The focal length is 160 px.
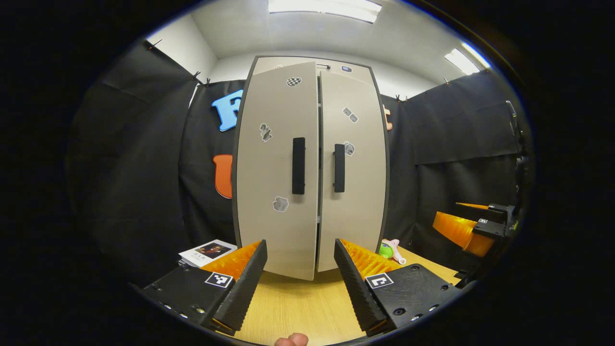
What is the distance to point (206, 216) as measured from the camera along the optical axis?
2.643 ft

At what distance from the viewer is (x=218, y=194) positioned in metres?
0.863

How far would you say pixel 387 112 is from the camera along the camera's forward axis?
40.21 inches

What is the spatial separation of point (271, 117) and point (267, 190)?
23.2 cm

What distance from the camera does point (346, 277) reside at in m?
0.093

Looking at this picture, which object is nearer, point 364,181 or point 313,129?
point 313,129

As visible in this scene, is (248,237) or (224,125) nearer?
(248,237)

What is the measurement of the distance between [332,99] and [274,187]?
0.326 metres

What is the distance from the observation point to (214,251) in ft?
1.762

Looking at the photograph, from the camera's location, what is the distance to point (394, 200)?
1.020m

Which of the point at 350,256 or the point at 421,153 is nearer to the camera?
the point at 350,256

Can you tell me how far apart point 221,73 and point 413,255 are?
2.034 m

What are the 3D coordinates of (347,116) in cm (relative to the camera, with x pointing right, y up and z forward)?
(12.2, 19.6, 41.1)

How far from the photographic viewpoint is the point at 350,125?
1.358 feet

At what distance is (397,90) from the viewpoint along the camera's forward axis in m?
1.106

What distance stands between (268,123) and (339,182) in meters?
0.268

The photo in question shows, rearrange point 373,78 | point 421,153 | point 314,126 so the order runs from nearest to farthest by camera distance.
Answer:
1. point 314,126
2. point 373,78
3. point 421,153

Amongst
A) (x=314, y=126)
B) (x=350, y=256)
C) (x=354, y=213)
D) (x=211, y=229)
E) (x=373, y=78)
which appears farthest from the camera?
(x=211, y=229)

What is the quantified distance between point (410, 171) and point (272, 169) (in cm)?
112.5

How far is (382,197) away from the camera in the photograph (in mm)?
470

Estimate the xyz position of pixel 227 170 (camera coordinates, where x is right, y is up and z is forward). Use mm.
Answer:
(-515, 32, 905)

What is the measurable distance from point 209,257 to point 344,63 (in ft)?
3.698

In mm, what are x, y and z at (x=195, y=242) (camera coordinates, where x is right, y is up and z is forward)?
(-759, -532, 751)
